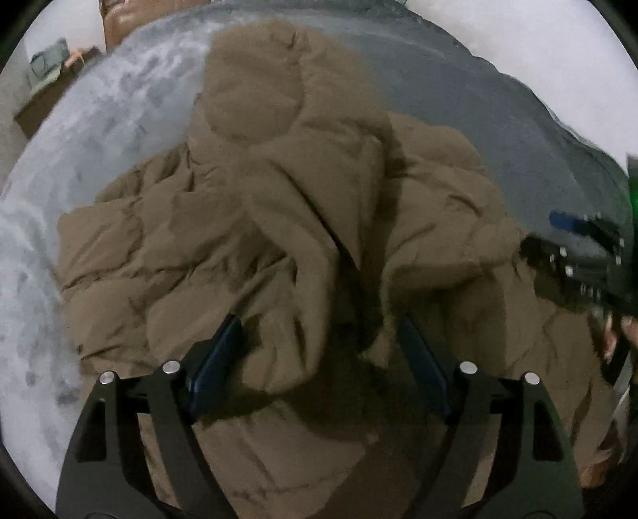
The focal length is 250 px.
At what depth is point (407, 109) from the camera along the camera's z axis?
0.341 metres

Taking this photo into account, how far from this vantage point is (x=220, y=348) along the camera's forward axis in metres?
0.085

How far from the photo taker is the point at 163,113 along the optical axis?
0.974ft

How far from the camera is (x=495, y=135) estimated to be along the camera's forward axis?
1.167ft

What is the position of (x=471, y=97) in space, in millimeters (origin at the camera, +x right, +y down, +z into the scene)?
(371, -388, 419)

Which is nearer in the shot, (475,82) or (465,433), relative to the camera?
(465,433)

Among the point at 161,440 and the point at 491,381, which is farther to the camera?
the point at 491,381

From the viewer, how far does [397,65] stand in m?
0.443

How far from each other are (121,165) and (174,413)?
0.348m

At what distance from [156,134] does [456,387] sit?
1.372 ft

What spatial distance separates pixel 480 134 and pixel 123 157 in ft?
1.965

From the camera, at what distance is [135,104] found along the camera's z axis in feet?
1.017

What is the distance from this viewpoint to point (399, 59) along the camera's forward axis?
465 millimetres

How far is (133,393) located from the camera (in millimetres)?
53

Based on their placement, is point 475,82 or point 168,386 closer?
point 168,386

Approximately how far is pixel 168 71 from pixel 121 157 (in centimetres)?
33.7

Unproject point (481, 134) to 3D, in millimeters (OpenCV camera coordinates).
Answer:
(306, -230, 346)

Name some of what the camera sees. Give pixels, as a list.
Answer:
- large brown quilted coat [246, 222]
- grey bedspread [119, 100]
